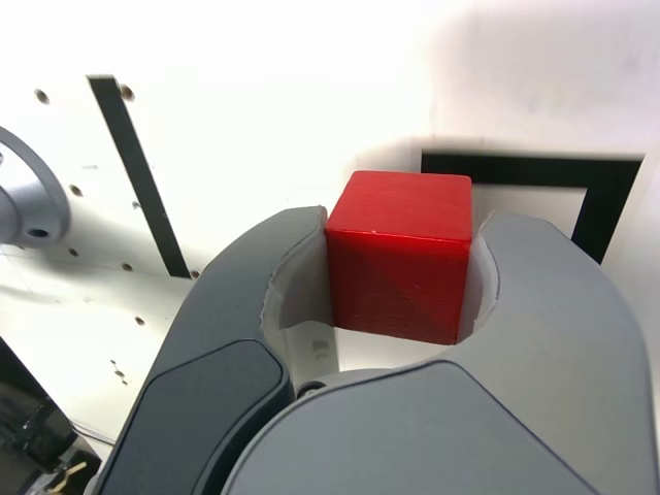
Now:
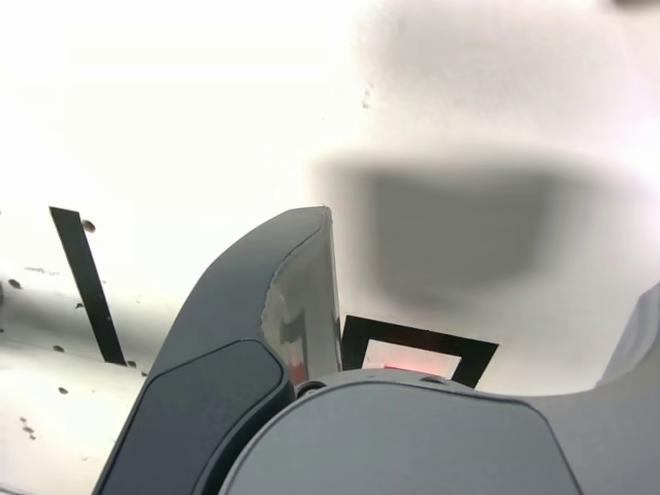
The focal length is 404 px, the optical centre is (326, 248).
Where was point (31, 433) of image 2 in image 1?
[122, 378]
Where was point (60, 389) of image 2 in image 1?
[137, 319]
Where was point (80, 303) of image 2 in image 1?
[136, 202]
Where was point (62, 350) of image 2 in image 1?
[130, 268]
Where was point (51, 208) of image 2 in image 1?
[87, 77]
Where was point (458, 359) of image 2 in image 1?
[582, 193]
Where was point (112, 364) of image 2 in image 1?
[178, 278]
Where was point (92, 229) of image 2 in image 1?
[130, 96]
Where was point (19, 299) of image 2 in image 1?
[83, 211]
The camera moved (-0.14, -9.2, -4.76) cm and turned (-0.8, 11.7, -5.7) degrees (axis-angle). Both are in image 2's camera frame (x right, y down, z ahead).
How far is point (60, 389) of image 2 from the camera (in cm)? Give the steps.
Same point in image 1: (137, 319)
Lens distortion: small
With the camera's turn undone = (137, 319) rotated by (0.8, -11.7, 5.7) degrees = (18, 296)
Shift in y = 296 - 389 = -93 px
Pixels from centre = 296 - 248 = 48 px
Depth = (focal length · move down - pixels from centre · move ahead) / shift = (404 · (-9.2) - 48 · (-4.76)) / (-93) = (-3716.8 - (-228.48)) / (-93) = -3488.32 / (-93) = 37.5 cm
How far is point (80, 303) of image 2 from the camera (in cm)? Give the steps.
Same point in image 1: (136, 202)
Lens distortion: small
With the camera's turn undone = (136, 202) rotated by (0.8, -11.7, 5.7) degrees = (29, 164)
Shift in y = 164 - 303 = -139 px
Pixels from centre = 164 - 248 = -84 px
Depth = (focal length · move down - pixels from centre · move ahead) / shift = (404 · (-9.2) - (-84) · (-4.76)) / (-139) = (-3716.8 - 399.84) / (-139) = -4116.64 / (-139) = 29.6 cm
